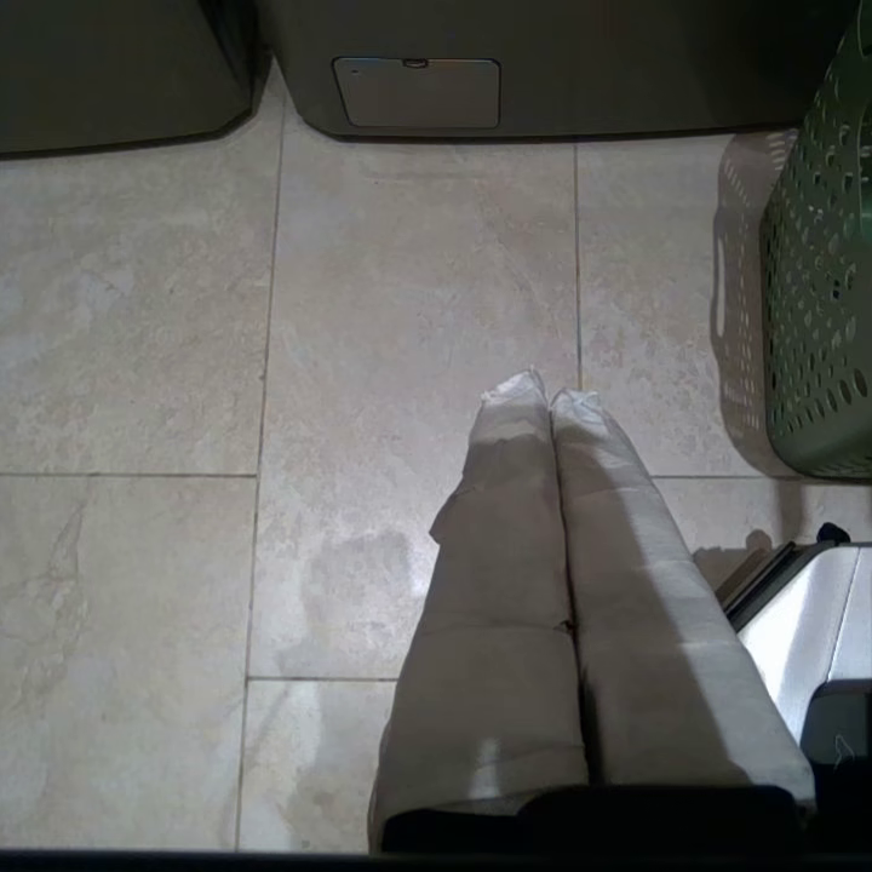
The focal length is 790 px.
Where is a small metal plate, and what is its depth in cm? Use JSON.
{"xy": [402, 92], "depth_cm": 81.5}
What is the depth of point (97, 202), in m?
0.916
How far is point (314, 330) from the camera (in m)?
0.885
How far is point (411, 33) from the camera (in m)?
0.726
